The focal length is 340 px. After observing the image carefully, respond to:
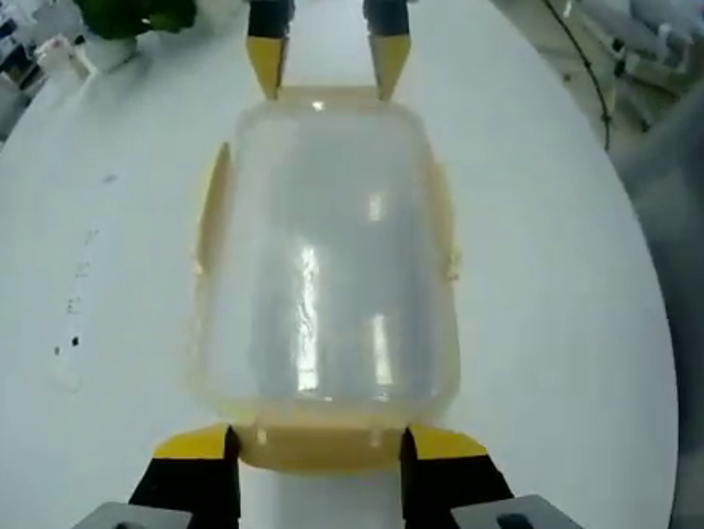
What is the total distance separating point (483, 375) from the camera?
0.750ft

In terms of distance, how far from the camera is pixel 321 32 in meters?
0.431

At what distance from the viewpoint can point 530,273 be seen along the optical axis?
25.6cm

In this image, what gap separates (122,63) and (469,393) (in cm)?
79.8

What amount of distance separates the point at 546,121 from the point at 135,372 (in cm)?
50.2

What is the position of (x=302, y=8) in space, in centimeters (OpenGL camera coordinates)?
(-7.5, 46.2, -48.2)

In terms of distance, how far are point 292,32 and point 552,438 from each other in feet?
1.971

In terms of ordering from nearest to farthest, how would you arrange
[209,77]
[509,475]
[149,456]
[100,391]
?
[509,475]
[149,456]
[100,391]
[209,77]

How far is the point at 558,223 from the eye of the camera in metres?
0.272

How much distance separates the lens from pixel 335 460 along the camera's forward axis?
0.113 meters

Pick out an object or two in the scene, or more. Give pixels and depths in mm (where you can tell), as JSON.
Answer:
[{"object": "lidded container", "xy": [323, 268]}, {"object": "bench", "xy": [66, 284], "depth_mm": 294}, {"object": "table", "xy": [82, 316], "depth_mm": 275}]

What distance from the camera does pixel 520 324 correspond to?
9.47 inches

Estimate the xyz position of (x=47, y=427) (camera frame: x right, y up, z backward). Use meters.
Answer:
(-0.325, -0.180, -0.224)

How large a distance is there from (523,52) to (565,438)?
490 millimetres

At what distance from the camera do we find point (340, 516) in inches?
7.62

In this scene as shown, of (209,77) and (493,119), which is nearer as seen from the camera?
(493,119)

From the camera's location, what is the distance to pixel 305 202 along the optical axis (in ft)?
0.651
